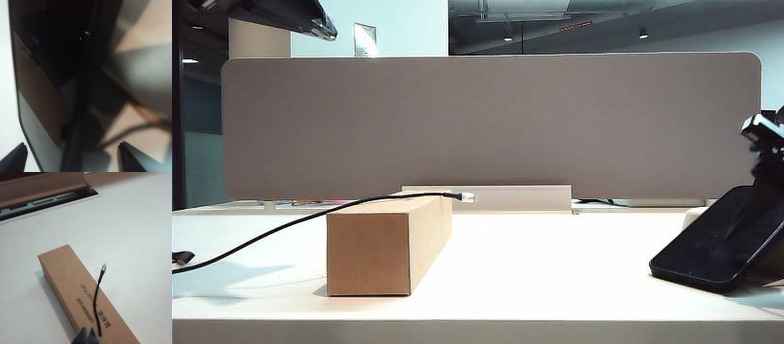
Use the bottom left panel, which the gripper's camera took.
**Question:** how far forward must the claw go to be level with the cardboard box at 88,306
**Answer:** approximately 15.2 cm

